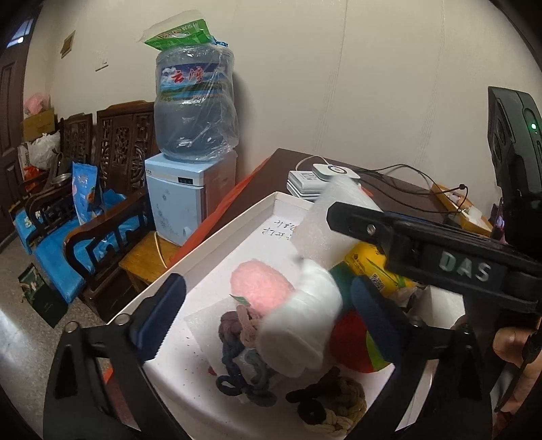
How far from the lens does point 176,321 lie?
0.549 ft

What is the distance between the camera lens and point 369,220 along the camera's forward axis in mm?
105

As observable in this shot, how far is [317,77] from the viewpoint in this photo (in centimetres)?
57.9

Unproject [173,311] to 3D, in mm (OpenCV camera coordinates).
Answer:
(-46, 44, 87)

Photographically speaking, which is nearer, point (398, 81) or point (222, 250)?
point (222, 250)

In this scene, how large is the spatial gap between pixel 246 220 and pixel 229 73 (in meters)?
0.534

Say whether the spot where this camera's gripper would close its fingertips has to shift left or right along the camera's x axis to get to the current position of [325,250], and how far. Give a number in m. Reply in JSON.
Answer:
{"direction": "right", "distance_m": 0.054}

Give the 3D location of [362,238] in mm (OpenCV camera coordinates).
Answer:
(54, 10, 111)

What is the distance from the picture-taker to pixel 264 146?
2.522ft

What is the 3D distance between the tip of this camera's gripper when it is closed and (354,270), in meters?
0.087

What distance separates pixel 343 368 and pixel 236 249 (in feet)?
0.617

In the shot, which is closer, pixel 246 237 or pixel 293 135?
pixel 246 237

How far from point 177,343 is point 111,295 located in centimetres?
74.4

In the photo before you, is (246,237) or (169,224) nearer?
(246,237)

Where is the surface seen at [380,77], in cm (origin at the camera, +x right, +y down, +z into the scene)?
(38.6, -49.4, 51.2)

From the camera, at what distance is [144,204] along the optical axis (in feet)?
2.422

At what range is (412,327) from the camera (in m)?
0.060

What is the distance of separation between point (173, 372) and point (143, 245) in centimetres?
77.5

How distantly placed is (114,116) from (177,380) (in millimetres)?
1196

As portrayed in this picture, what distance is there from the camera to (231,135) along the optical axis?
0.644m

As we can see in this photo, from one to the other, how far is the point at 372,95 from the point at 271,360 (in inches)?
30.53

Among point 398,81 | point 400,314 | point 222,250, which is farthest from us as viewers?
point 398,81

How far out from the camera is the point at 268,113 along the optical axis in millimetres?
695

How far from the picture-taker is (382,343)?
68mm

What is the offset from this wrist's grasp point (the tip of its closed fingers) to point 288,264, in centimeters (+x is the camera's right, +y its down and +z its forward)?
(2.5, 1.8, 12.2)

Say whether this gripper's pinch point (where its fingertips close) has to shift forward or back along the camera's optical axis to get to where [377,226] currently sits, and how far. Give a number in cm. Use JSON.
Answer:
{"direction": "back", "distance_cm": 3.0}

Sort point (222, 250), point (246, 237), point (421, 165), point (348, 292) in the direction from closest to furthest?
point (348, 292) < point (222, 250) < point (246, 237) < point (421, 165)
